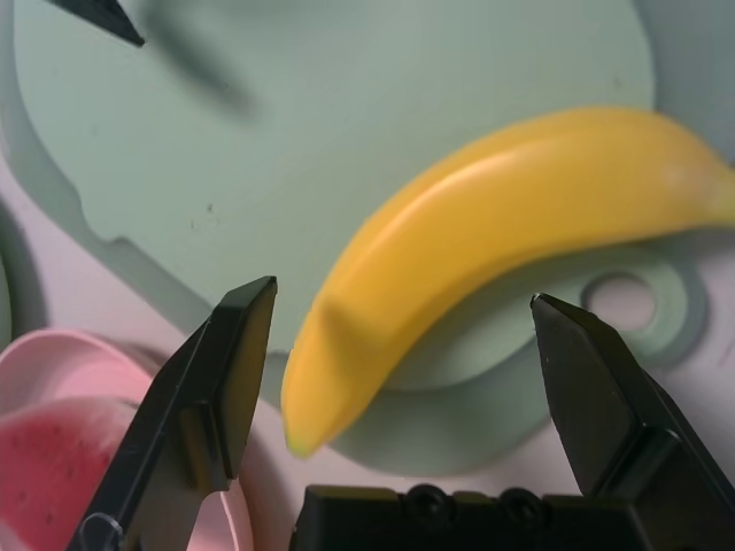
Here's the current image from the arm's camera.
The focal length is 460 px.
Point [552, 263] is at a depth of 13.2 centimetres.
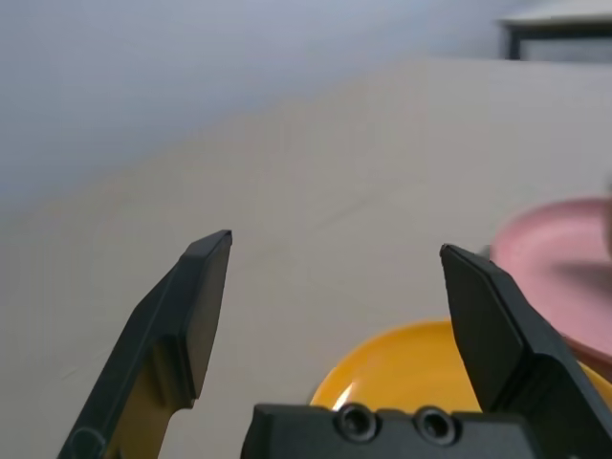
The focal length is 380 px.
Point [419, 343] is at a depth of 27.4 centimetres.
